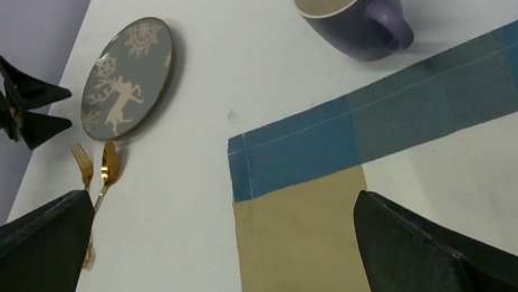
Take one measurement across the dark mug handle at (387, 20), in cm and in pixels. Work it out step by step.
Actual span ≈ 4.7 cm
Endpoints: (372, 0), (407, 47)
Span in pixels = sqrt((407 - 372)^2 + (47 - 0)^2) = 59 px
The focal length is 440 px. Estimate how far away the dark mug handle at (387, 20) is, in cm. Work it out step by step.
Distance = focal length * actual span / span in pixels = 440 * 4.7 / 59 = 35.1 cm
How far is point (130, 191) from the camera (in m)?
0.608
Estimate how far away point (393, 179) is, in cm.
38.2
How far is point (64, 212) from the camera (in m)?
0.124
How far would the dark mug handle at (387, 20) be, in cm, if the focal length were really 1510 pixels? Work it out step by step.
Distance = focal length * actual span / span in pixels = 1510 * 4.7 / 59 = 120.3 cm
